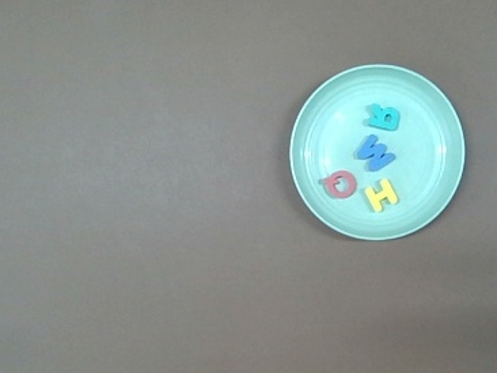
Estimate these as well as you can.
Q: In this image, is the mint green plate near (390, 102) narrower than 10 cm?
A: No
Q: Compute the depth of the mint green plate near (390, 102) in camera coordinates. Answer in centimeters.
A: 61 cm
